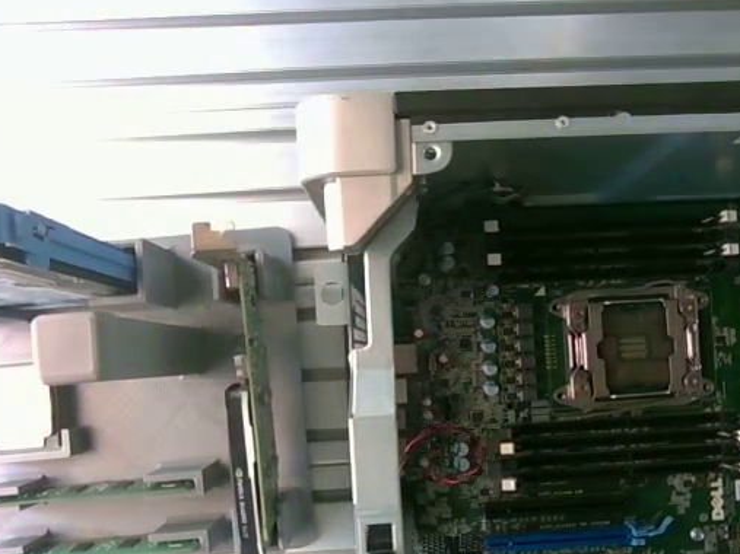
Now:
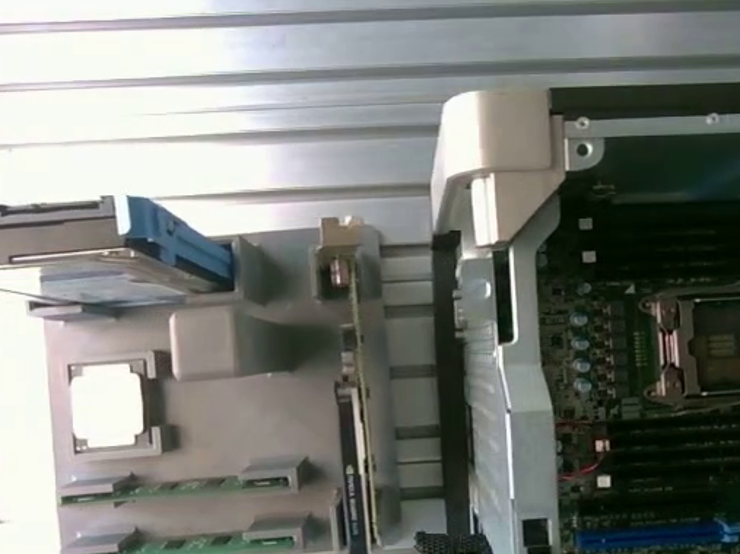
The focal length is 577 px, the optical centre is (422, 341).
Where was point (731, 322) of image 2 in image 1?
[643, 325]
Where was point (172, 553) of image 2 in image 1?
out of view
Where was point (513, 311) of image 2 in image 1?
[367, 316]
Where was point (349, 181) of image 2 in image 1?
[263, 184]
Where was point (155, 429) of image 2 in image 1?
[64, 431]
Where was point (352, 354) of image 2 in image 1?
[242, 358]
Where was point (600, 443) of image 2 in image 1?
[505, 446]
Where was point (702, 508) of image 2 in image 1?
[612, 511]
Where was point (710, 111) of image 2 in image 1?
[560, 114]
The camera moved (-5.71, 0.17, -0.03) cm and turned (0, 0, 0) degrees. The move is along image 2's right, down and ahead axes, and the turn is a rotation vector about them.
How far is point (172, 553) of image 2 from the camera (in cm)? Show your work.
In image 1: out of view, so can't triangulate
Estimated depth ~ 34.6 cm
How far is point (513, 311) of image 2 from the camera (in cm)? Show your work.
In image 1: (367, 316)
Lens distortion: small
With the camera's turn undone = (367, 316) rotated by (0, 0, 0) degrees = (367, 316)
Disparity in x = 367 - 513 = -146 px
Pixels from centre = 367 - 422 = -55 px
Depth = (focal length * move right - pixels from centre * move ahead) / disparity = (577 * (-5.71) - (-55) * (-0.03)) / (-146) = (-3294.67 - 1.65) / (-146) = -3296.32 / (-146) = 22.6 cm
